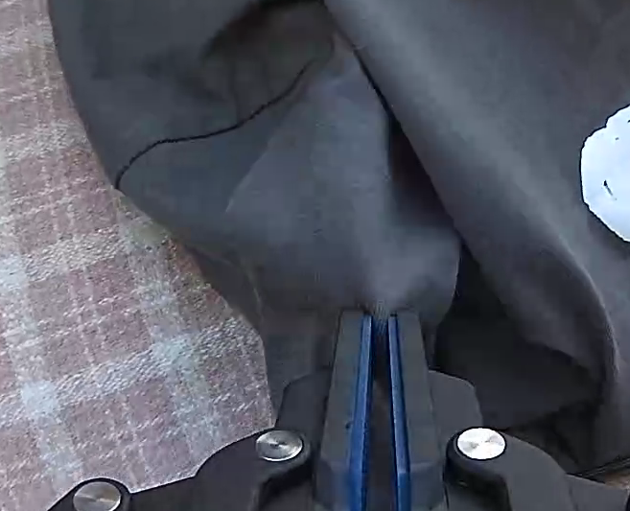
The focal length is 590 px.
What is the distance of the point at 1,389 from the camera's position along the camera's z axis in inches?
6.60

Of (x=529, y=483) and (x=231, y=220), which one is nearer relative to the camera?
(x=529, y=483)

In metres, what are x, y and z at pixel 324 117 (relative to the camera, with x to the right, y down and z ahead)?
(0.002, -0.030, 0.127)

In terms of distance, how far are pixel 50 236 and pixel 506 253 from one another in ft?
0.46

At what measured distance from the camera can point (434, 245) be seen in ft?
0.40

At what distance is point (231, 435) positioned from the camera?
0.595ft

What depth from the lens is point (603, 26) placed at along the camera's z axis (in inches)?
5.16

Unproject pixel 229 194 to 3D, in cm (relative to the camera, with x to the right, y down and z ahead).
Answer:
(-2.0, -1.4, 13.8)

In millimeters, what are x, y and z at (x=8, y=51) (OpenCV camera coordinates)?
(-113, -69, 184)

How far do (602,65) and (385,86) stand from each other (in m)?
0.06

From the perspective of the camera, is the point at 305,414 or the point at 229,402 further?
the point at 229,402

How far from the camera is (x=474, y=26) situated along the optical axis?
13.2 cm

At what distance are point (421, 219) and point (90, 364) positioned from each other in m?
0.12

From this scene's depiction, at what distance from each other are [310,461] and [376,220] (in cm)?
5.6

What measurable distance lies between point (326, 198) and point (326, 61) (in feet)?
0.11

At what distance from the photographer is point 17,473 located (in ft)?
0.54

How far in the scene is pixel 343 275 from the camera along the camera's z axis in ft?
0.39

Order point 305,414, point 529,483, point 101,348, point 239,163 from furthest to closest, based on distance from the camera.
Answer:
point 101,348 → point 239,163 → point 305,414 → point 529,483

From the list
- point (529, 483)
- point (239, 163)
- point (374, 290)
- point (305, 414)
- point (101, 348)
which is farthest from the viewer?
point (101, 348)

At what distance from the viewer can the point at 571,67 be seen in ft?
0.44

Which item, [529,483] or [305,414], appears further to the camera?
[305,414]

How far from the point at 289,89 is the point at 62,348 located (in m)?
0.11

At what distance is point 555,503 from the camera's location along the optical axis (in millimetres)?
65
